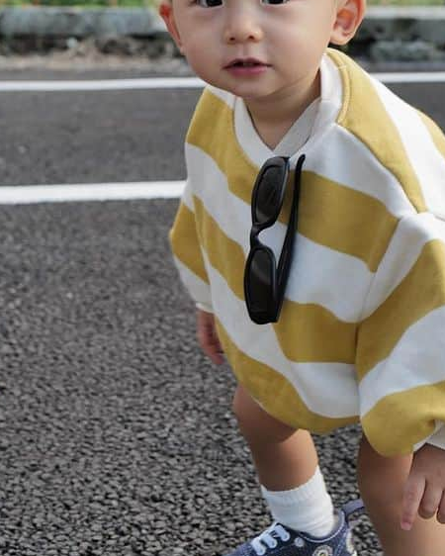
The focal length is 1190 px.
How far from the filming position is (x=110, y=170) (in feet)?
13.1

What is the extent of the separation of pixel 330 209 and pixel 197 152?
29cm

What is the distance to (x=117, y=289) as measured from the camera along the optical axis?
113 inches

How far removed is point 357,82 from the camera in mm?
1379

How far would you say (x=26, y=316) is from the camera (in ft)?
8.82

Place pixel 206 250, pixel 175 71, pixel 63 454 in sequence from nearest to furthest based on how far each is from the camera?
pixel 206 250
pixel 63 454
pixel 175 71

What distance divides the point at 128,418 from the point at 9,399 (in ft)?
0.80

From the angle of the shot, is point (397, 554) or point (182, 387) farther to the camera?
point (182, 387)

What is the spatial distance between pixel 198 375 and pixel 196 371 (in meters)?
0.02

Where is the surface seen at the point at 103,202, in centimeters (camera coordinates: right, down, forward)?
(-36, -23, 363)

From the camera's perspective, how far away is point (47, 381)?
235cm

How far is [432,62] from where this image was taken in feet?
22.7

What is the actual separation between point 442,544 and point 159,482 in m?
0.64

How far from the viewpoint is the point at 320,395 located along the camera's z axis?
1407 mm

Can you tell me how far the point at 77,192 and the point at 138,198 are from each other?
21 cm

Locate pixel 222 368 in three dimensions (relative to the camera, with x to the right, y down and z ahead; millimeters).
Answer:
(1, 182, 2424)

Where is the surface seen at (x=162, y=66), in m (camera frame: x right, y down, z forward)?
(-0.33, -1.17, 6.55)

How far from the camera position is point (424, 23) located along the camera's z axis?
697 cm

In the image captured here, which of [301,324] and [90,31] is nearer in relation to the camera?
[301,324]

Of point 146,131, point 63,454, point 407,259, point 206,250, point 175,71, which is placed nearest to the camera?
point 407,259

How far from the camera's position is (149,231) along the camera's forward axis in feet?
11.0

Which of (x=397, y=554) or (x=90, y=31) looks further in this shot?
(x=90, y=31)

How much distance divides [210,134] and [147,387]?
889 millimetres
